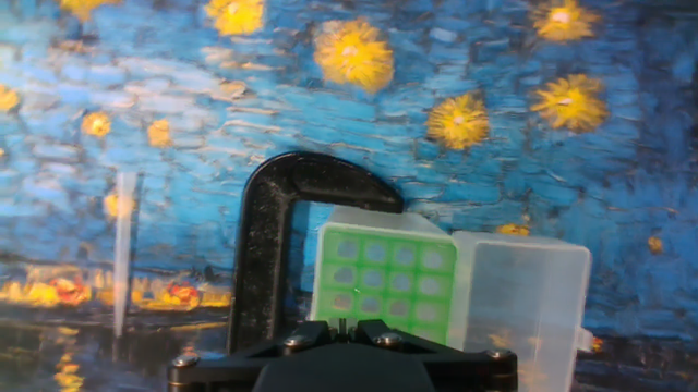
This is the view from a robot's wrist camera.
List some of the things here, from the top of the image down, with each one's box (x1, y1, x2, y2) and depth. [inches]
black metal C-clamp: [227, 152, 404, 354]; 16.6 in
green plastic tube rack box: [311, 206, 458, 344]; 11.9 in

